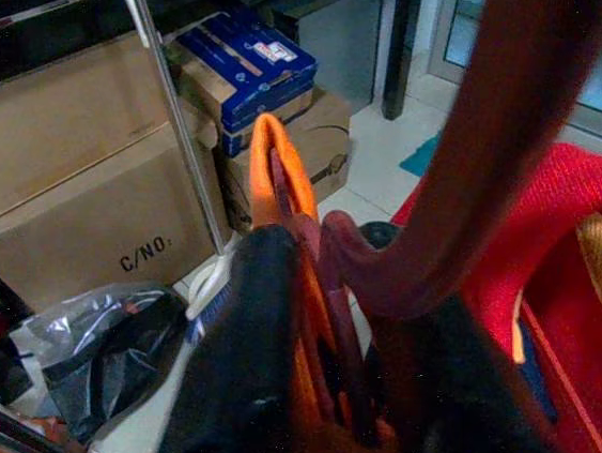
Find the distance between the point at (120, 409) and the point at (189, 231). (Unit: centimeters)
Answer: My estimate is 38.4cm.
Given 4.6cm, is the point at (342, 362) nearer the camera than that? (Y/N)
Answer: N
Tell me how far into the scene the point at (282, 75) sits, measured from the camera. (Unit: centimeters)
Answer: Its depth is about 88.9cm.
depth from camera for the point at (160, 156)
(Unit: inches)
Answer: Its depth is about 32.6in.
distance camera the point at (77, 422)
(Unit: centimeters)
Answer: Maybe 79.6cm.
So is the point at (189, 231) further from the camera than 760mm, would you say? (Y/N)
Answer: Y
